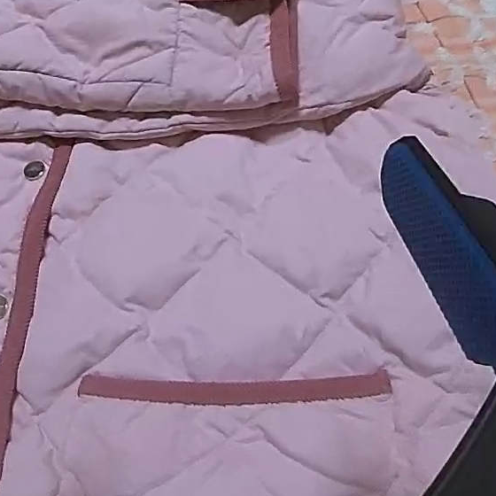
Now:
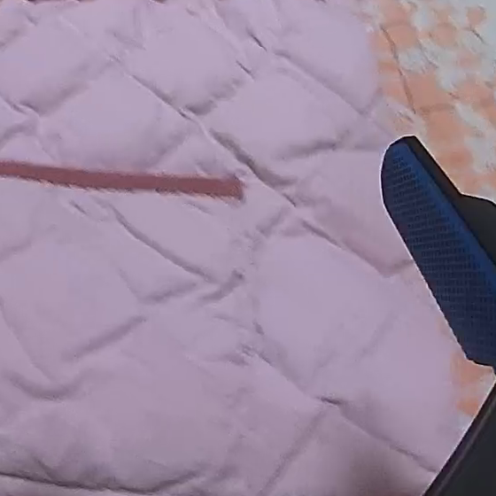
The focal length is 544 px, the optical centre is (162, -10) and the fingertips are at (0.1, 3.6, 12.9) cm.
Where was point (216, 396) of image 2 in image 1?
out of view
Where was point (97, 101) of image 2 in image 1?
[216, 290]
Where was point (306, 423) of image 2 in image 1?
out of view
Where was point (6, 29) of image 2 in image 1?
[89, 193]
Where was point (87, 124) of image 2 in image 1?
[209, 322]
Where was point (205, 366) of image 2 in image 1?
out of view
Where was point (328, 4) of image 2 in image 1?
[451, 139]
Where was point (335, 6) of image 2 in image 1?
[458, 140]
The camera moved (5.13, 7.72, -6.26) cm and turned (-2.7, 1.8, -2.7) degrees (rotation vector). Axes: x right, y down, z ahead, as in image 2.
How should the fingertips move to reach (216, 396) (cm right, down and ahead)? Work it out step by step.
In image 1: out of view, so can't triangulate
Depth by eye ≈ 16.7 cm
Right of the camera ≈ 2.1 cm
Down from the camera ≈ 15.7 cm
Offset = (right, down, depth) - fingertips = (2.1, 15.7, 16.7) - (0.1, 3.6, 12.9) = (2.0, 12.1, 3.8) cm
Is that point where the fingertips would close? no
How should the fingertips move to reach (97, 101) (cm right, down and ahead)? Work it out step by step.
In image 1: (216, 290)
Lens distortion: too large to triangulate
Depth by eye ≈ 31.3 cm
Right of the camera = (x - centre x) · depth / focal length = (97 - 162) · 31.3 / 544 = -3.7 cm
Down from the camera = (y - centre y) · depth / focal length = (101 - (-10)) · 31.3 / 544 = 6.4 cm
Offset = (right, down, depth) - fingertips = (-3.7, 6.4, 31.3) - (0.1, 3.6, 12.9) = (-3.8, 2.8, 18.4) cm
Is that point where the fingertips would close? no
